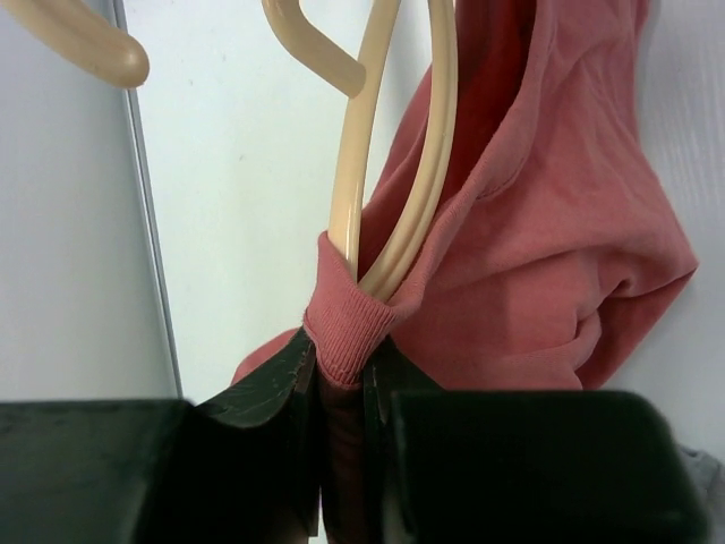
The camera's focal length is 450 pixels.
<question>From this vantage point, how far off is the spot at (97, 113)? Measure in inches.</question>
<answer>about 20.4 in</answer>
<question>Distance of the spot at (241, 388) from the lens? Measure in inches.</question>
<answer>about 3.4 in</answer>
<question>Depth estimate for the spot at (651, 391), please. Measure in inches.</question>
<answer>about 11.1 in</answer>
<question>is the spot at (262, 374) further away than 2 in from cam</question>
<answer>yes</answer>
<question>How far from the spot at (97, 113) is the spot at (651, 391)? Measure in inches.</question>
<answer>about 24.1 in</answer>
